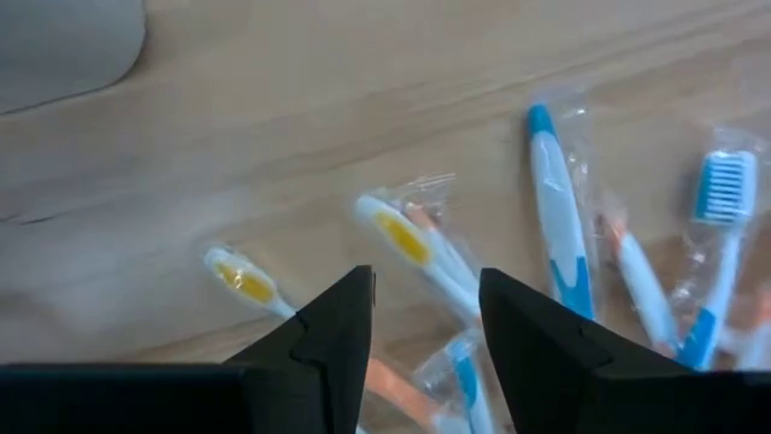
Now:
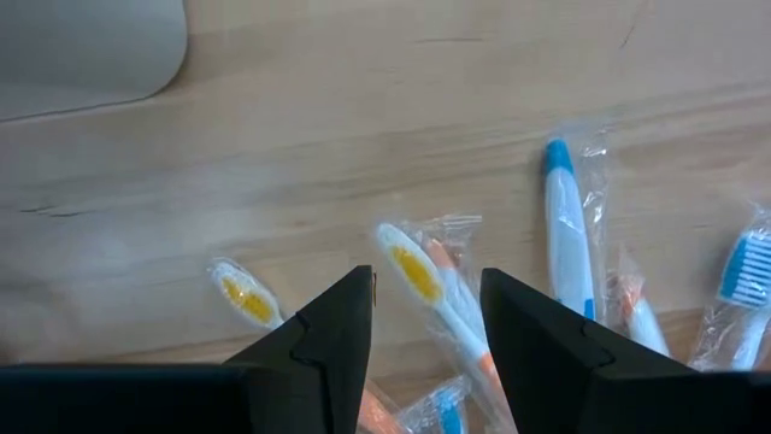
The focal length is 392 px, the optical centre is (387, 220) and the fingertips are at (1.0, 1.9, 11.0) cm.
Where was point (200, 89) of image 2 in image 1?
[164, 72]
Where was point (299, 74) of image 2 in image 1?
[265, 45]
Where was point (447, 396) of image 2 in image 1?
[460, 347]
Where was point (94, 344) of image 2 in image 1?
[92, 349]
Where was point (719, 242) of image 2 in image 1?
[688, 167]
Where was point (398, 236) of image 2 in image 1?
[378, 207]
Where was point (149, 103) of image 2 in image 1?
[111, 91]
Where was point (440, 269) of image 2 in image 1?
[423, 231]
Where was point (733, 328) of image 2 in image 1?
[710, 248]
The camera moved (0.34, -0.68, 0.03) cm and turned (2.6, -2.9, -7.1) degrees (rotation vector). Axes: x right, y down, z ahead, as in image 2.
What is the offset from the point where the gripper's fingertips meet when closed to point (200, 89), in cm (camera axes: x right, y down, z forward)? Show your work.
Same point in image 1: (164, 72)
Lens distortion: small
With the camera's turn undone = (164, 72) rotated by (-2.6, 2.9, 7.1) degrees = (211, 71)
Parallax in y = 71 - 89 = -18 px
Pixels from centre = 71 - 220 = -149 px
Depth = (focal length * move down - pixels from centre * move ahead) / parallax = (392 * (-0.68) - (-149) * 0.03) / (-18) = (-266.56 - (-4.47)) / (-18) = -262.09 / (-18) = 14.6 cm
Right of the camera = (x - centre x) * depth / focal length = (200 - 387) * 14.6 / 392 = -7.0 cm
Down from the camera = (y - centre y) * depth / focal length = (89 - 220) * 14.6 / 392 = -4.9 cm
From the fingertips = (right, down, depth) - fingertips = (-7.0, -4.9, 14.6) - (1.0, 1.9, 11.0) = (-8.0, -6.8, 3.6) cm
Would closing now pinch that exact spot? no
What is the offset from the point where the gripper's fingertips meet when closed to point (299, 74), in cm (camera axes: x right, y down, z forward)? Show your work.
Same point in image 1: (265, 45)
Lens distortion: small
With the camera's turn undone = (265, 45) rotated by (-2.6, 2.9, 7.1) degrees = (309, 56)
Parallax in y = 56 - 74 = -18 px
Pixels from centre = 56 - 220 = -164 px
Depth = (focal length * move down - pixels from centre * move ahead) / parallax = (392 * (-0.68) - (-164) * 0.03) / (-18) = (-266.56 - (-4.92)) / (-18) = -261.64 / (-18) = 14.5 cm
Right of the camera = (x - centre x) * depth / focal length = (299 - 387) * 14.5 / 392 = -3.3 cm
Down from the camera = (y - centre y) * depth / focal length = (74 - 220) * 14.5 / 392 = -5.4 cm
From the fingertips = (right, down, depth) - fingertips = (-3.3, -5.4, 14.5) - (1.0, 1.9, 11.0) = (-4.3, -7.3, 3.5) cm
Would closing now pinch that exact spot? no
